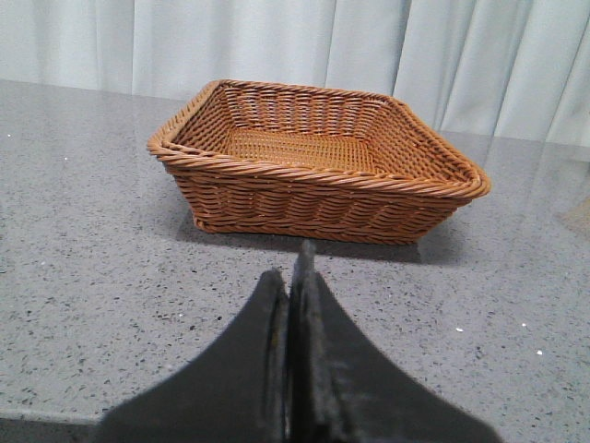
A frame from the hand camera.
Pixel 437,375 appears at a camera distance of 23.0cm.
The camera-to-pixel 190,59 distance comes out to 74.2cm.
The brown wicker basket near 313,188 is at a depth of 29.8cm.
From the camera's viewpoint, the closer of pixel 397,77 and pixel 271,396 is pixel 271,396.
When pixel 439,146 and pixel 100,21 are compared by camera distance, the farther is pixel 100,21.
